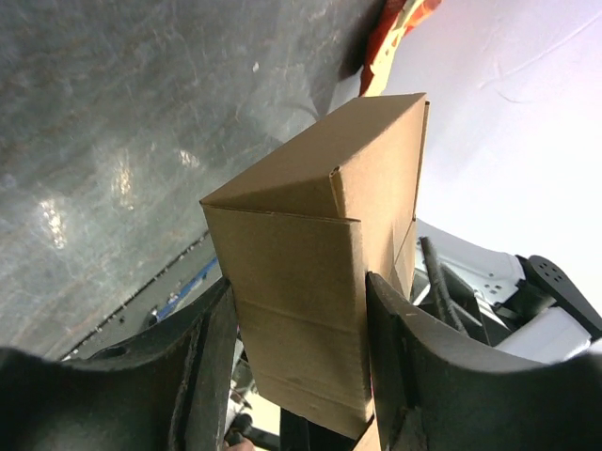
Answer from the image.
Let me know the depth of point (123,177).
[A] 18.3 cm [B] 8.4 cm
[A] 18.3 cm

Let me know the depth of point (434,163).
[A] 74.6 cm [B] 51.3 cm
[A] 74.6 cm

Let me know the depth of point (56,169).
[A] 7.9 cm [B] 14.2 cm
[B] 14.2 cm

